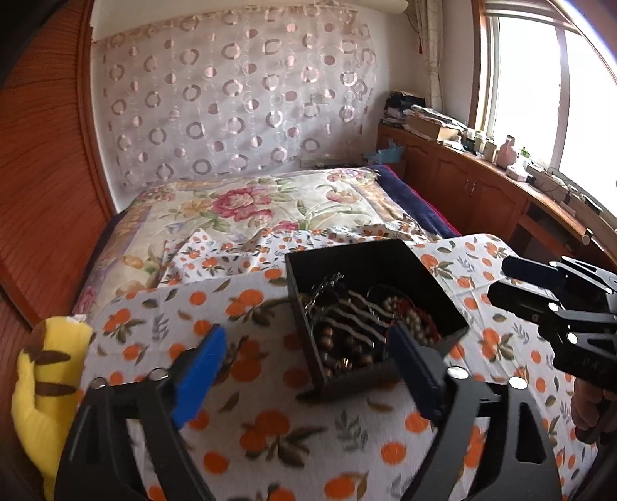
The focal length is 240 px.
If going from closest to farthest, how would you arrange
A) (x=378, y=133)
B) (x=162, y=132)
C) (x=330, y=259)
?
1. (x=330, y=259)
2. (x=162, y=132)
3. (x=378, y=133)

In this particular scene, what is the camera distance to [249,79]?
1.39 meters

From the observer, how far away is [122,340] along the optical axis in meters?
0.20

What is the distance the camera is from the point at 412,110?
4.748ft

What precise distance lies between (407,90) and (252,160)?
1.64 meters

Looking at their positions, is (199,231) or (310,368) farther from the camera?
(199,231)

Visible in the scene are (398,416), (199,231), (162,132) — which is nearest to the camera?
(398,416)

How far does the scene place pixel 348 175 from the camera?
49.59 inches

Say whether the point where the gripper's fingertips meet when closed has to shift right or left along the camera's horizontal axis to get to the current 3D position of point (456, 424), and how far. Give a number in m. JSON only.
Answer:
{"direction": "right", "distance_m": 0.039}

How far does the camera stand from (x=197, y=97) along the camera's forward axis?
53.11 inches

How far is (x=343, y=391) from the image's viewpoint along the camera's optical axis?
0.505ft

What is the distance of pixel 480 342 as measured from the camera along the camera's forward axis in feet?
0.66

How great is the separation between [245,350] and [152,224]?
2.893 feet

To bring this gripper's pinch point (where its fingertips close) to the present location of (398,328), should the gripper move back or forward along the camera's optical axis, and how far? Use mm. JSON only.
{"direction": "back", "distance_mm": 34}

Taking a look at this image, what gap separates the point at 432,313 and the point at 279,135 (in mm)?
1949

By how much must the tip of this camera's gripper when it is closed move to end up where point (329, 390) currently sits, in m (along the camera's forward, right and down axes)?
(0.012, 0.015, 0.052)

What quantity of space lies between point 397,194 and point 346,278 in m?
1.04

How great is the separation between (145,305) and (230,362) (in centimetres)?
13.9

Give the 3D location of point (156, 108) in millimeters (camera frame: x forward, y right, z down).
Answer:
(1268, -1183, -1200)

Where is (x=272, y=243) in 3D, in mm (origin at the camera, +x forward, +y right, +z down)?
(762, -118, -60)

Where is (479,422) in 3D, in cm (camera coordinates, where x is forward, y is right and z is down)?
(13.5, 15.5, 14.6)

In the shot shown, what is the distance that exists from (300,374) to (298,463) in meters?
0.08

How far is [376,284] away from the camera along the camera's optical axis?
256 millimetres

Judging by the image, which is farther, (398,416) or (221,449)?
(398,416)

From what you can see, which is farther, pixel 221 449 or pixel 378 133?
pixel 378 133

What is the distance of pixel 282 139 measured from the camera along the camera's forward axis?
1799mm

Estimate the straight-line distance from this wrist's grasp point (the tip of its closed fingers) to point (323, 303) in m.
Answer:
0.10
